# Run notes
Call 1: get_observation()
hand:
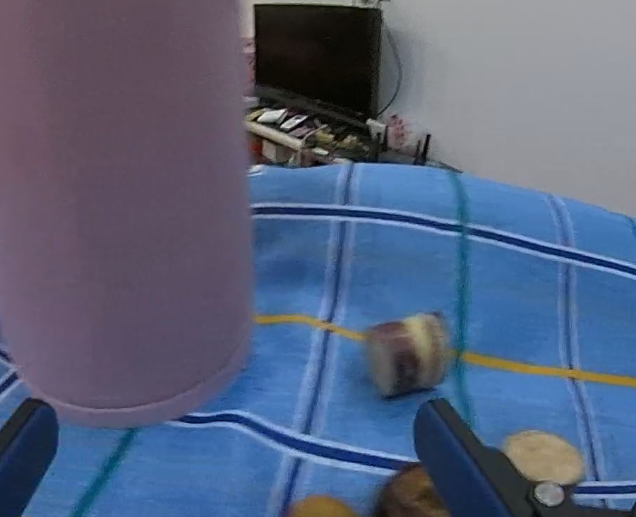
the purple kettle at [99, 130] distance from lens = 4.5 in
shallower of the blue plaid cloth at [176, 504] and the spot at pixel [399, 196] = The blue plaid cloth at [176, 504]
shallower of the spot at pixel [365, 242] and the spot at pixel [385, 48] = The spot at pixel [365, 242]
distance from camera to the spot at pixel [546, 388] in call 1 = 8.4 in
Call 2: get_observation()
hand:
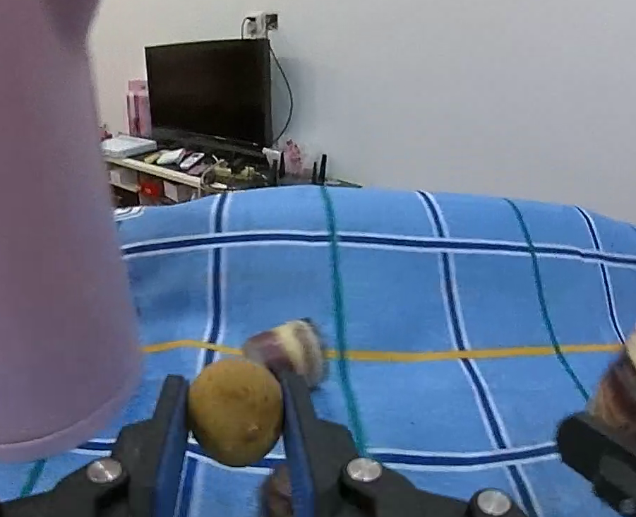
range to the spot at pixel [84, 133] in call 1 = 4.4 in
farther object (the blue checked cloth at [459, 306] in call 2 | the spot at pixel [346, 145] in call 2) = The spot at pixel [346, 145] in call 2
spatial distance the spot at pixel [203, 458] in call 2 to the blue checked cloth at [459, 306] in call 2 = 7.4 in
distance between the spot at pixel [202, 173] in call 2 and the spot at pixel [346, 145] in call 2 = 22.5 in
